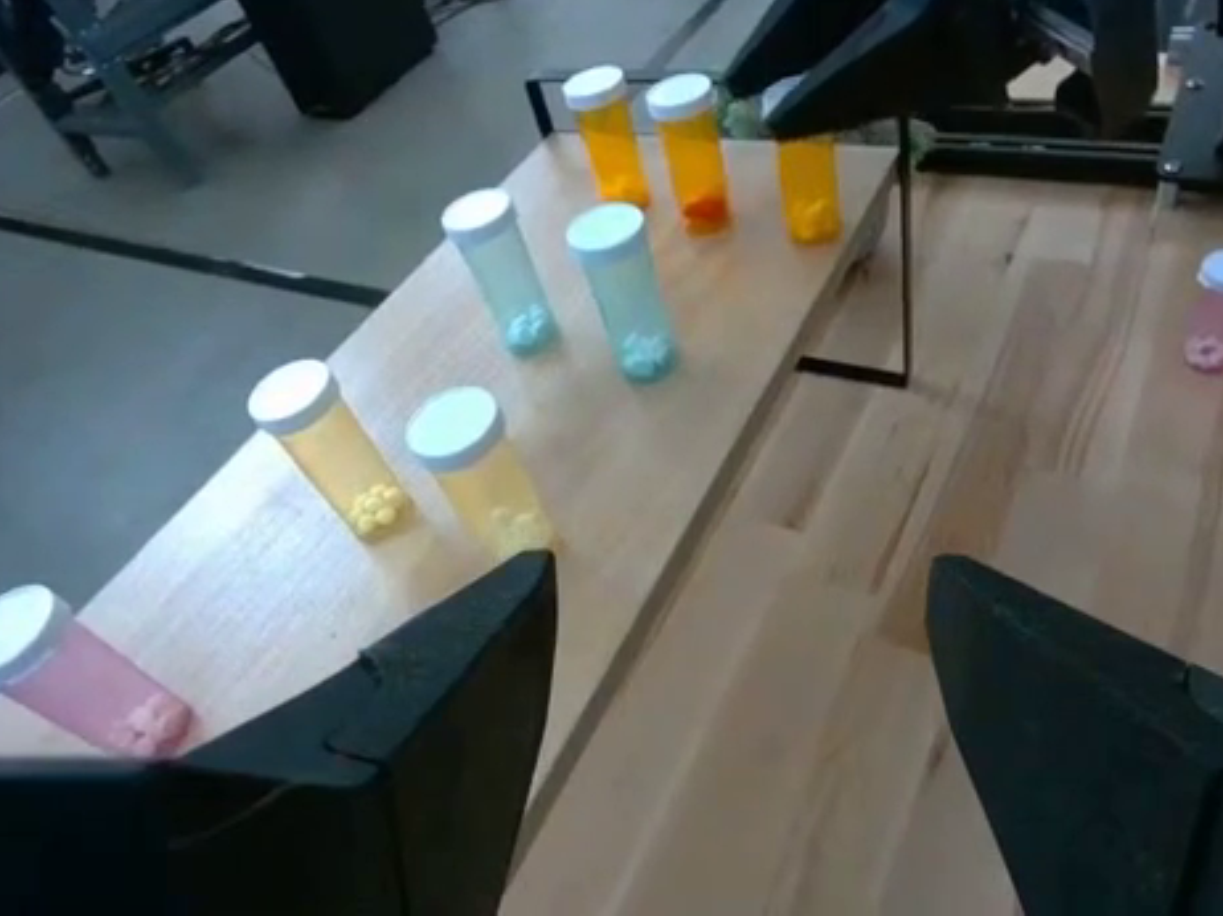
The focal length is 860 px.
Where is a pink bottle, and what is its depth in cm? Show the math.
Pixel: (30, 655)
Opposite edges: (52, 722), (94, 636)
Apparent size = √((94 - 52)² + (722 - 636)²) = 96 px
Actual size ≈ 2.5 cm
Distance = focal length · actual size / apparent size = 860 · 2.5 / 96 = 22.4 cm
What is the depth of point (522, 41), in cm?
317.6
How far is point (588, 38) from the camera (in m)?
3.069
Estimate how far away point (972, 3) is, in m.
0.284
